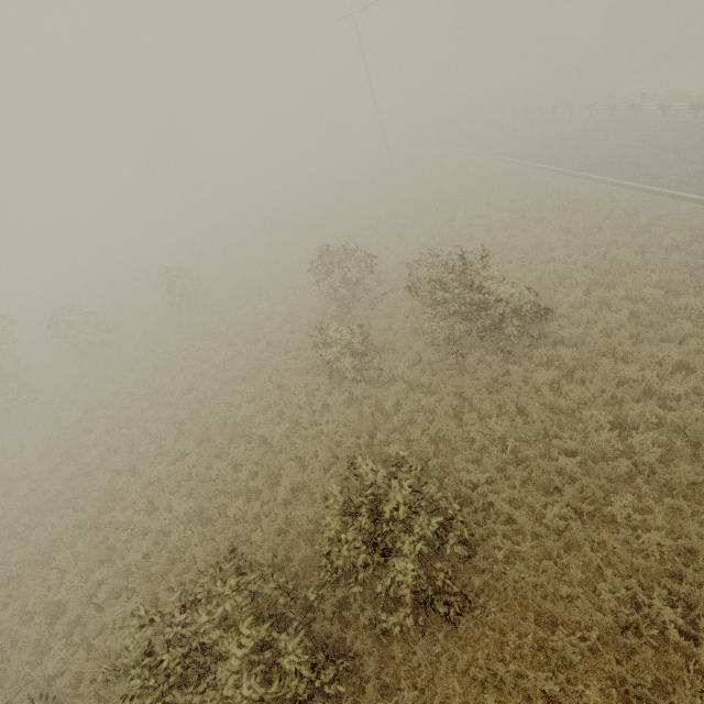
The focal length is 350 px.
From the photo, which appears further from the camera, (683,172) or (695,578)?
(683,172)

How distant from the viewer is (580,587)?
639cm

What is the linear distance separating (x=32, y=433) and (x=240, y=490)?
13.6 meters

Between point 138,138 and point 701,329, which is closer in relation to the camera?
point 701,329

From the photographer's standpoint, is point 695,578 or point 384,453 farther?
point 384,453

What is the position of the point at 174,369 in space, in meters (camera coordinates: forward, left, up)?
(17.50, 8.83, -0.85)

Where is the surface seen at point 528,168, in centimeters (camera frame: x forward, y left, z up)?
(2220, -1114, 1155)

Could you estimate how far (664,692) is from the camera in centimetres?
519

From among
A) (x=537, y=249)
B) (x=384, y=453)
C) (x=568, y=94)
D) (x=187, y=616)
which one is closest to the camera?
(x=187, y=616)

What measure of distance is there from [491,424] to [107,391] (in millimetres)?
18420

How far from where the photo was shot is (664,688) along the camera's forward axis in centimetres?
522

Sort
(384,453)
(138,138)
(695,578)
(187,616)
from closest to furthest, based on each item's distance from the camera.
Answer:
(187,616) < (695,578) < (384,453) < (138,138)

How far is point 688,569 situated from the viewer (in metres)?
5.66

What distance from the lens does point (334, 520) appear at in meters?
6.02

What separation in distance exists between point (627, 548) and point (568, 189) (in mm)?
16338

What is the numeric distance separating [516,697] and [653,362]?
799 cm

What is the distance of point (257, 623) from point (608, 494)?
729cm

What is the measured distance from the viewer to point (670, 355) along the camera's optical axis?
30.7 ft

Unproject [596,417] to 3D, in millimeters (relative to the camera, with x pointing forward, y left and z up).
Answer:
(8328, -5791, -1549)

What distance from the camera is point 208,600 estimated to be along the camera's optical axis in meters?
5.60

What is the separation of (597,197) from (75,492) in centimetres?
2525

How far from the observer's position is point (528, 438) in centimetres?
870
